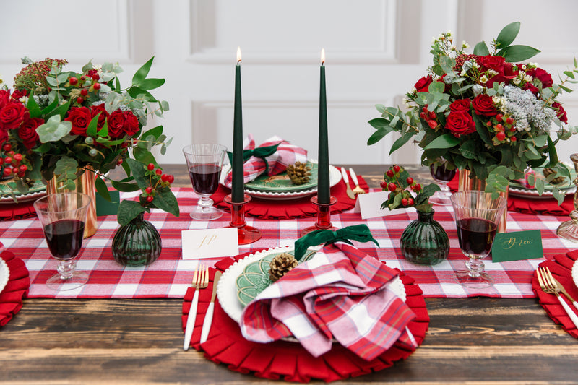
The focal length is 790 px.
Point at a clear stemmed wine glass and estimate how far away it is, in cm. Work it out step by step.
Location: (64, 235)
Opposite edges: (61, 193), (67, 290)
Apparent size = √((67 - 61)² + (290 - 193)²) = 97 px
True size ≈ 15.4 cm
Distance from the camera = focal length × true size / apparent size = 790 × 15.4 / 97 = 125.4 cm
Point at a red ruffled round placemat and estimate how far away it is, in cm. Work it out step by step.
Location: (292, 352)
Opposite edges: (191, 339), (420, 344)
Apparent size = √((420 - 191)² + (344 - 339)²) = 229 px
True size ≈ 31.4 cm
Distance from the camera = focal length × true size / apparent size = 790 × 31.4 / 229 = 108.3 cm
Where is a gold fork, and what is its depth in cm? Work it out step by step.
Location: (192, 312)
Opposite edges: (184, 349), (203, 263)
Apparent size = √((203 - 184)² + (349 - 263)²) = 88 px
True size ≈ 14.2 cm
Distance from the camera = focal length × true size / apparent size = 790 × 14.2 / 88 = 127.5 cm
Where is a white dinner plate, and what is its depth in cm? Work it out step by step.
Location: (238, 268)
Opposite edges: (217, 285), (400, 281)
Apparent size = √((400 - 217)² + (285 - 281)²) = 183 px
True size ≈ 27.7 cm
Distance from the camera = focal length × true size / apparent size = 790 × 27.7 / 183 = 119.6 cm
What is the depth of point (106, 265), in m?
1.352
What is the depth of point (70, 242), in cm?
124.9
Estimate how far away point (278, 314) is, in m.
1.092
